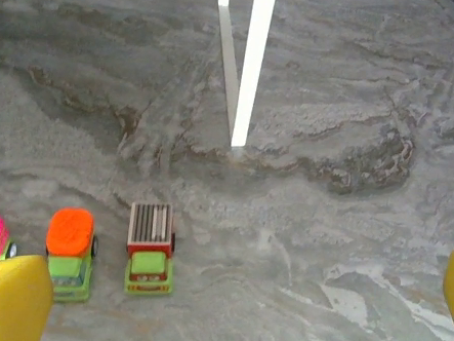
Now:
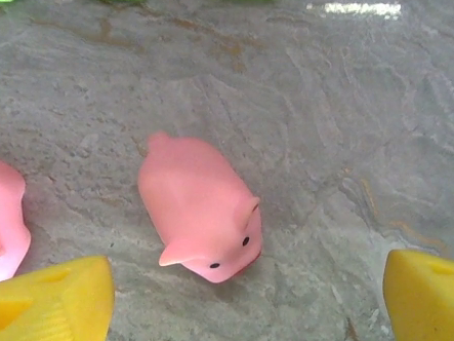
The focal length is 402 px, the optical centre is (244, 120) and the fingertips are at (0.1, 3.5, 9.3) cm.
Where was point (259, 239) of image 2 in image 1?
out of view
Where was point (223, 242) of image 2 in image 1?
out of view
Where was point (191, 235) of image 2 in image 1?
out of view
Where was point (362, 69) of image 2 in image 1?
[222, 335]
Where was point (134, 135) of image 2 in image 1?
out of view
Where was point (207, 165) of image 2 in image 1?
out of view
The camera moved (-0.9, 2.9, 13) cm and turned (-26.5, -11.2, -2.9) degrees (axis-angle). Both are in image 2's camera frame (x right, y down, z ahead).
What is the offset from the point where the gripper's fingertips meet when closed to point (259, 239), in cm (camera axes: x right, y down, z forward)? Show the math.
Same point in image 1: out of view, so can't triangulate
Depth ≈ 12.6 cm
Right of the camera = (x − centre x) × depth ÷ focal length = (259 − 244) × 12.6 ÷ 402 = 0.5 cm
Down from the camera = (y − centre y) × depth ÷ focal length = (239 − 120) × 12.6 ÷ 402 = 3.7 cm
Offset = (right, down, depth) − fingertips = (0.5, 3.7, 12.6) − (0.1, 3.5, 9.3) = (0.4, 0.2, 3.3) cm
Is that point where the fingertips would close? no
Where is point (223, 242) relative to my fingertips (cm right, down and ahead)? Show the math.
Same point in image 1: out of view, so can't triangulate
Depth ≈ 11.5 cm
Right of the camera = (x − centre x) × depth ÷ focal length = (223 − 244) × 11.5 ÷ 402 = -0.6 cm
Down from the camera = (y − centre y) × depth ÷ focal length = (242 − 120) × 11.5 ÷ 402 = 3.5 cm
Offset = (right, down, depth) − fingertips = (-0.6, 3.5, 11.5) − (0.1, 3.5, 9.3) = (-0.7, 0.0, 2.2) cm
Is that point where the fingertips would close? no
